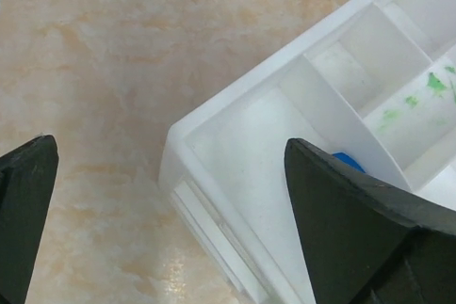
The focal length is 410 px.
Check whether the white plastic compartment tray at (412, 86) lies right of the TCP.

Yes

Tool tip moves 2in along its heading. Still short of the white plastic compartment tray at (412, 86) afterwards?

Yes

